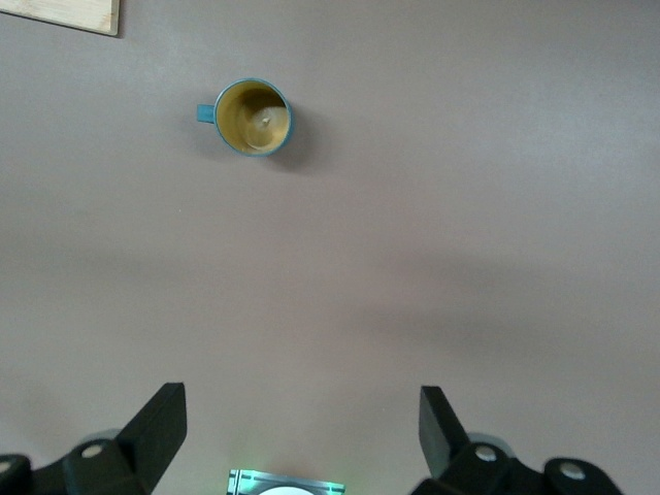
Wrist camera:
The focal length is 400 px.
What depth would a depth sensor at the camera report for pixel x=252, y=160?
53.3 cm
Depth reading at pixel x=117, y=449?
11.1 cm
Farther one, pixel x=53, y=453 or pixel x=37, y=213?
pixel x=53, y=453
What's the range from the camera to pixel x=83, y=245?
56.0 cm
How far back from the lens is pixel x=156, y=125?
52.0 cm
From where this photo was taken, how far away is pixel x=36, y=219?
54.9 cm
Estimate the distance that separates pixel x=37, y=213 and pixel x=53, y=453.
40.1 cm
